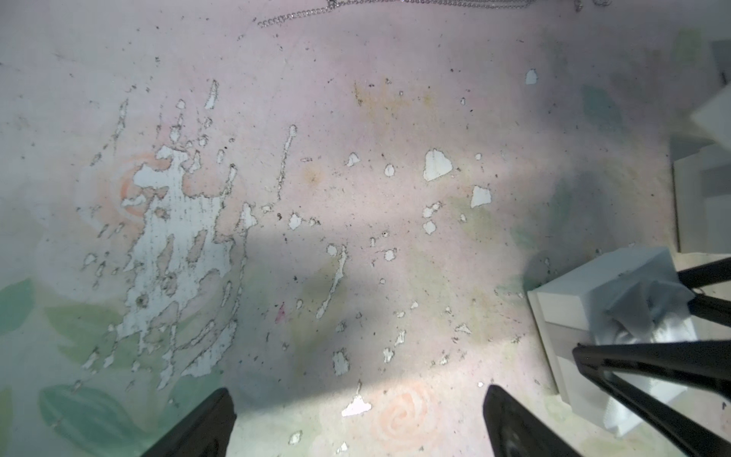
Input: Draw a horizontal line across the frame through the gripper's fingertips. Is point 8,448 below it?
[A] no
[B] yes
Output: [B]
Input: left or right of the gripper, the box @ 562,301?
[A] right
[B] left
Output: [A]
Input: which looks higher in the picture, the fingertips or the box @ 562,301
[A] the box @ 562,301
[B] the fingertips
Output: [A]
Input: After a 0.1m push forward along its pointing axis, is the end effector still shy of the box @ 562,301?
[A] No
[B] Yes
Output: [A]
